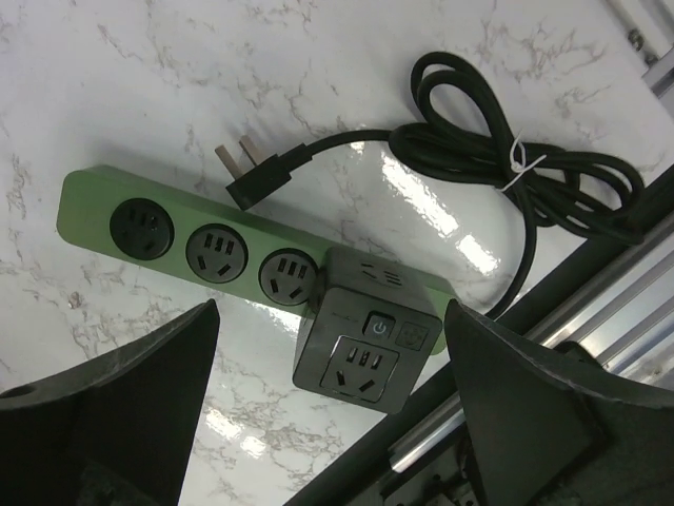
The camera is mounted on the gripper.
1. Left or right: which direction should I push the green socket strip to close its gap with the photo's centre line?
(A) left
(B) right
B
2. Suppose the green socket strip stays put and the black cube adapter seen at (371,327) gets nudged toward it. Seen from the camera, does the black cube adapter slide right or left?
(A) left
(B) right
A
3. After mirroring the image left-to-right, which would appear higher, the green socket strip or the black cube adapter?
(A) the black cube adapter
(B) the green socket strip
B
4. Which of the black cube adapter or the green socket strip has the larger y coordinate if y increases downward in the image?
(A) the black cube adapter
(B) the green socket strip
A
